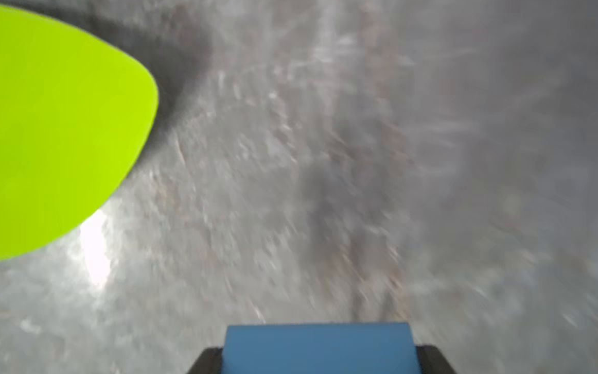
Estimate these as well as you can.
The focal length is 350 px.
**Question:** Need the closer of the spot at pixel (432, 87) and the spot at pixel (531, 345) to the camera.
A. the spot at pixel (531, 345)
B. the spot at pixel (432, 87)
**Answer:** B

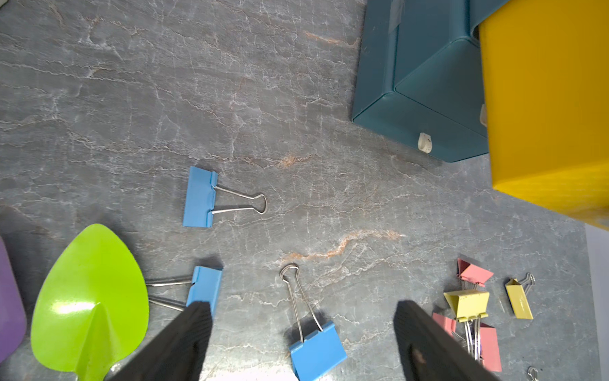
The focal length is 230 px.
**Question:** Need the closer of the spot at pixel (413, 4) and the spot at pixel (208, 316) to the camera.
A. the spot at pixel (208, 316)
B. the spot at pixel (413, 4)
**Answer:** A

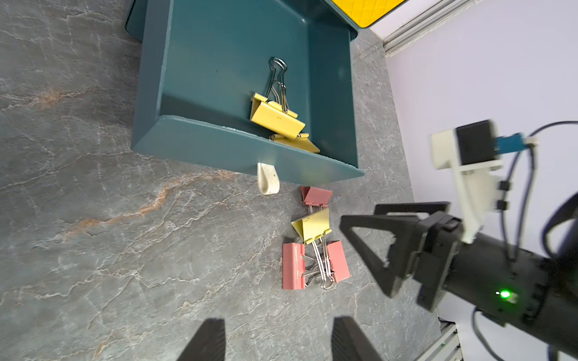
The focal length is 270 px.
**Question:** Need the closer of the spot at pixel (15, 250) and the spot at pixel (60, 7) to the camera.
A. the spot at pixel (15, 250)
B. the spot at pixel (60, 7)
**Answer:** A

